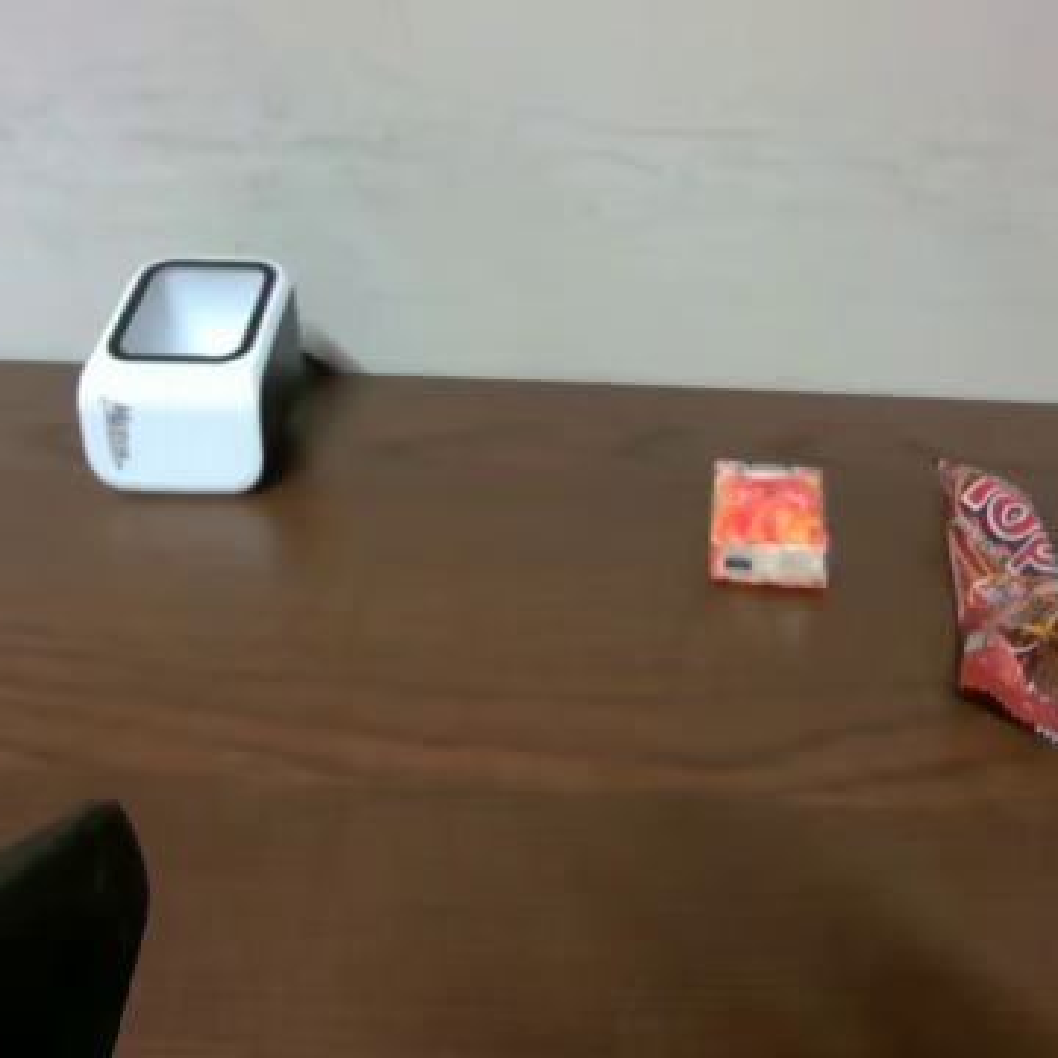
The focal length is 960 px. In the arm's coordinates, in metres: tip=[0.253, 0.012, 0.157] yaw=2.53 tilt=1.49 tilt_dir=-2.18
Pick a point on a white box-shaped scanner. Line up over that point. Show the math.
White box-shaped scanner: at (195, 362)
Where the gripper would land: below the picture
Offset right in the picture ≈ -0.195 m
Offset up in the picture ≈ 0.369 m
Picture right, in the arm's axes = (cos(yaw), sin(yaw)) = (cos(2.53), sin(2.53)) = (-0.819, 0.574)
Picture up, in the arm's axes = (-sin(yaw), cos(yaw)) = (-0.574, -0.819)
Move = offset right × picture right + offset up × picture up = -0.195 × (-0.819, 0.574) + 0.369 × (-0.574, -0.819) = (-0.052, -0.414) m
Goal = tip + move = (0.253, 0.012) + (-0.052, -0.414) = (0.201, -0.402) m
Length of the move = √((-0.052)² + (-0.414)²) = 0.417 m
Lined up to begin with (within 0.02 m)? 0.417 ≥ 0.02, so no
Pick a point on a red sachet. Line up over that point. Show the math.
Red sachet: at (1012, 618)
Where the gripper would land: below the picture
Offset right in the picture ≈ 0.164 m
Offset up in the picture ≈ 0.246 m
Picture right, in the arm's axes = (cos(yaw), sin(yaw)) = (cos(2.53), sin(2.53)) = (-0.819, 0.574)
Picture up, in the arm's axes = (-sin(yaw), cos(yaw)) = (-0.574, -0.819)
Move = offset right × picture right + offset up × picture up = 0.164 × (-0.819, 0.574) + 0.246 × (-0.574, -0.819) = (-0.276, -0.107) m
Goal = tip + move = (0.253, 0.012) + (-0.276, -0.107) = (-0.023, -0.095) m
Length of the move = √((-0.276)² + (-0.107)²) = 0.296 m
Lined up to begin with (within 0.02 m)? 0.296 ≥ 0.02, so no
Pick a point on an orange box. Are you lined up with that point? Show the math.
Orange box: at (771, 501)
Where the gripper would land: below the picture
Offset right in the picture ≈ 0.079 m
Offset up in the picture ≈ 0.323 m
Picture right, in the arm's axes = (cos(yaw), sin(yaw)) = (cos(2.53), sin(2.53)) = (-0.819, 0.574)
Picture up, in the arm's axes = (-sin(yaw), cos(yaw)) = (-0.574, -0.819)
Move = offset right × picture right + offset up × picture up = 0.079 × (-0.819, 0.574) + 0.323 × (-0.574, -0.819) = (-0.250, -0.219) m
Goal = tip + move = (0.253, 0.012) + (-0.250, -0.219) = (0.003, -0.207) m
Length of the move = √((-0.250)² + (-0.219)²) = 0.332 m
Lined up (within 0.02 m)? 0.332 ≥ 0.02, so no
